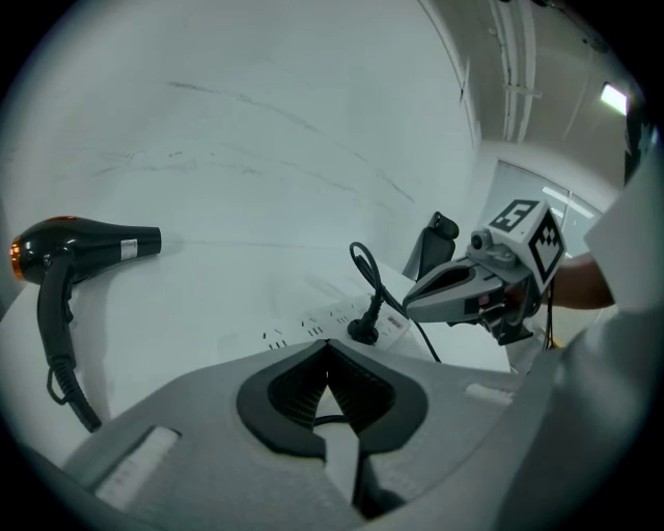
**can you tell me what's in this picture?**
a fisheye view of a white table with a hair dryer on the left, a black plug in a power strip in the middle, and a hand-held gripper with square markers on the right.

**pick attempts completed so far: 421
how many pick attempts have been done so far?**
421 pick attempts have been completed so far.

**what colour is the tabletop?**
white

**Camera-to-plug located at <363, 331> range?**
15.3 cm.

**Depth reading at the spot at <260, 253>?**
32.9 cm.

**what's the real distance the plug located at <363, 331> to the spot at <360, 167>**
48.5 cm.

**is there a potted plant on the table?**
no, there's no potted plant on the table.

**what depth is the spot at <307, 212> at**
41.7 cm.

